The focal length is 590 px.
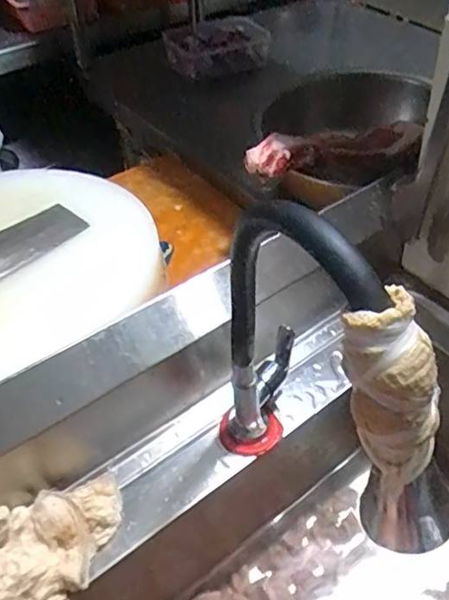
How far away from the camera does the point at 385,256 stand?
0.626 metres

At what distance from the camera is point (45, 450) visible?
0.495 meters

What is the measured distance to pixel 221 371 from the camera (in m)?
0.582

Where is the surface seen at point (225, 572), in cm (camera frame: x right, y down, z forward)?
(0.3, 28.5, 63.8)

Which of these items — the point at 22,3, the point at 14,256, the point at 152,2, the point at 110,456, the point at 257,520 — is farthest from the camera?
the point at 152,2

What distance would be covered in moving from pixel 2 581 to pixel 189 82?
35.14 inches

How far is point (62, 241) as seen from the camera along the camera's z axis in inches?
29.58

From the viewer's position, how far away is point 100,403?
1.640 ft

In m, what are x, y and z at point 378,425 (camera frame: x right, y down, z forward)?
(0.075, 0.061, 0.285)

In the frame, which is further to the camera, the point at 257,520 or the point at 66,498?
the point at 257,520

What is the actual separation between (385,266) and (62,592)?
1.394 feet

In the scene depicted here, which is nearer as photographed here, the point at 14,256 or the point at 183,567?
the point at 183,567

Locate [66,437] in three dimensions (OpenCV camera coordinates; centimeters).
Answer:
(-12.6, 11.1, 50.2)

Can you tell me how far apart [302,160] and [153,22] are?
638mm

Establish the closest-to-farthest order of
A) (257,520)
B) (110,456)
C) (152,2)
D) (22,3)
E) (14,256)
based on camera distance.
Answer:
(110,456) → (257,520) → (14,256) → (22,3) → (152,2)

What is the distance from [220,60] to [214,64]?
0.51 inches

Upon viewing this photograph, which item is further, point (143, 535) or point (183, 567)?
point (183, 567)

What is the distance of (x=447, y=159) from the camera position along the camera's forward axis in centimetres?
52.2

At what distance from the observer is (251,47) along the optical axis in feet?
3.572

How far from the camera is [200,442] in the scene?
0.567m

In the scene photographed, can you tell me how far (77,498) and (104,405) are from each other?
0.079 metres

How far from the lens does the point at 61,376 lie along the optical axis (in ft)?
1.569

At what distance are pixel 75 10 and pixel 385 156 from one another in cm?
61.9
